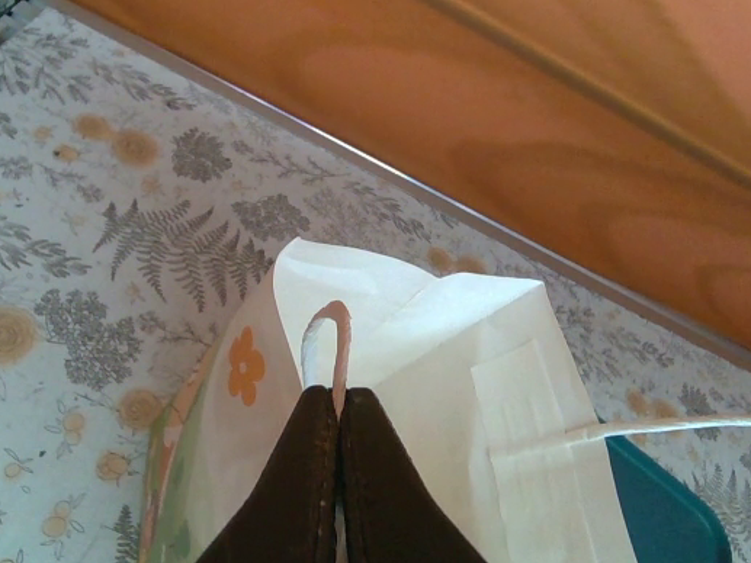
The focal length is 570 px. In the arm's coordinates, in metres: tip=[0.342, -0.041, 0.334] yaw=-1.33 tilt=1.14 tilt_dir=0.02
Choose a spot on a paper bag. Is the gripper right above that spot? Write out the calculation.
Paper bag: at (462, 354)
Going straight down, the gripper lands at: (216, 492)
Gap right in the image ≈ 0.110 m
Gap up in the image ≈ 0.069 m
Image right, in the arm's axes = (cos(yaw), sin(yaw)) = (cos(-1.33), sin(-1.33)) = (0.238, -0.971)
Image up, in the arm's axes = (-sin(yaw), cos(yaw)) = (0.971, 0.238)
Move = gap right × image right + gap up × image up = 0.110 × (0.238, -0.971) + 0.069 × (0.971, 0.238) = (0.093, -0.090) m
Target = tip + move = (0.342, -0.041) + (0.093, -0.090) = (0.435, -0.131) m
Distance to move = √(0.093² + (-0.090)²) = 0.129 m
Lined up (within 0.02 m)? 0.129 ≥ 0.02, so no
